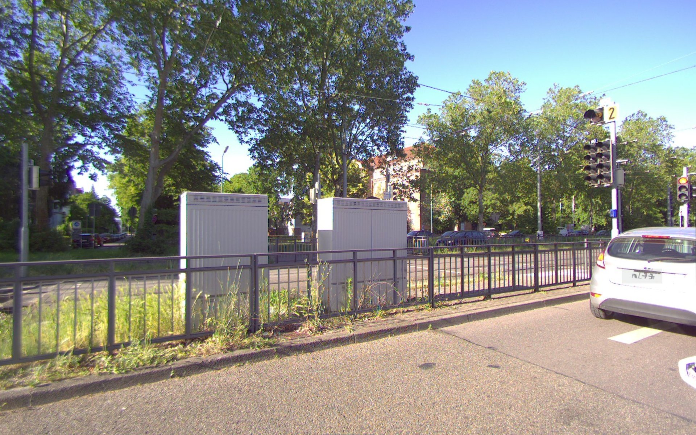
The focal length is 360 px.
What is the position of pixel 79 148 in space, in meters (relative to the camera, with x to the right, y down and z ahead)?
(-17.11, -4.38, 22.52)

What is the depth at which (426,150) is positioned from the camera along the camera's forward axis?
38.0m

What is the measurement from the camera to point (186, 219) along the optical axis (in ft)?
13.7

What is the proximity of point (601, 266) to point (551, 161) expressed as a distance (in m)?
49.1

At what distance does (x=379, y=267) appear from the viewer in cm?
560

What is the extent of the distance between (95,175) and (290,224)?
44820 mm

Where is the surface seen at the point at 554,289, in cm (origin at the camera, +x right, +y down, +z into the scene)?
(405, 133, 710)

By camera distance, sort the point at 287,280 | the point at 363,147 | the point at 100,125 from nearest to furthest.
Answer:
the point at 287,280 < the point at 100,125 < the point at 363,147

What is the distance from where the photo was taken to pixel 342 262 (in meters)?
5.25

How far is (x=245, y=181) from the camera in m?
68.2

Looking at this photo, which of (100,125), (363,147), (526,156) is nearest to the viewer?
(100,125)

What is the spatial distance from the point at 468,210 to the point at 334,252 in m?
60.4

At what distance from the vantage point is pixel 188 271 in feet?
13.6

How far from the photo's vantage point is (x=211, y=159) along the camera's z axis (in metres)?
42.2

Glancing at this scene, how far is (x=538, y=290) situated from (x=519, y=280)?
1319mm

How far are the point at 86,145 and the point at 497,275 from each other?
81.9ft

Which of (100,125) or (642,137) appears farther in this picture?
(642,137)

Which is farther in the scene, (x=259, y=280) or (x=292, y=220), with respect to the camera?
(x=292, y=220)

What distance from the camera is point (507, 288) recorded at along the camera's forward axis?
6825 mm

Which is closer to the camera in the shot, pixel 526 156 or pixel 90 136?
pixel 90 136

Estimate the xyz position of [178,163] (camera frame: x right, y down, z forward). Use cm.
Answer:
(-1867, -586, 3865)

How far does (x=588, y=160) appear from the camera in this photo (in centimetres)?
956

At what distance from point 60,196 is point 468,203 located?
56.9 meters
